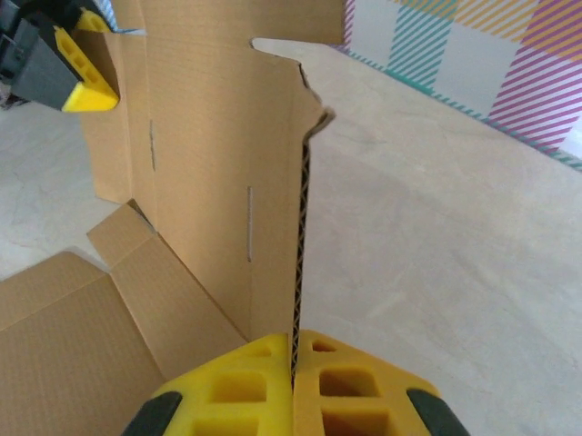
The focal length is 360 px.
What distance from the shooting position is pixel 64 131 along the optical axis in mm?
437

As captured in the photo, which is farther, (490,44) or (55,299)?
(490,44)

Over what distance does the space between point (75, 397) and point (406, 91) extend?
48.0cm

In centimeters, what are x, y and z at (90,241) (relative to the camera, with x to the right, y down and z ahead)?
(-17.3, 1.9, 31.2)

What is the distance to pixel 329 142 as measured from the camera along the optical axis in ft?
1.318

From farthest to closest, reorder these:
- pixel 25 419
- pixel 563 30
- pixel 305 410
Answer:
pixel 563 30
pixel 25 419
pixel 305 410

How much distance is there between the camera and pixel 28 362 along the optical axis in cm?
24.0

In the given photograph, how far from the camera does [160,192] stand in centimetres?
27.6

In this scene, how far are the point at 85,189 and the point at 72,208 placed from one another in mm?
27

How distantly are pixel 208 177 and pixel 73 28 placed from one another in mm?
200

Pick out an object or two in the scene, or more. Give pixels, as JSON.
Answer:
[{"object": "raised panel", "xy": [209, 136]}]

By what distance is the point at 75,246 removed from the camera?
310 mm

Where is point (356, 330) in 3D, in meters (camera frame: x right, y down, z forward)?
(0.048, 0.077, 0.248)

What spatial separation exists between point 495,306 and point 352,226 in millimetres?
124

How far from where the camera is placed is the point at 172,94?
0.215 m

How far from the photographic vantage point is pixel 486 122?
445 mm

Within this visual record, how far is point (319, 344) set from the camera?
83mm

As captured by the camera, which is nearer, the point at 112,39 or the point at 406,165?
the point at 112,39
